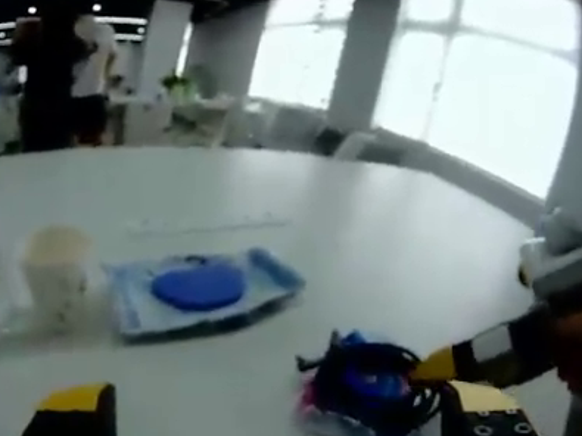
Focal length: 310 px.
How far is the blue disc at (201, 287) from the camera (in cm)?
34.7
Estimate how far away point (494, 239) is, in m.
0.858
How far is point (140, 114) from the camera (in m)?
2.531
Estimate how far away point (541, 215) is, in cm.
157.5
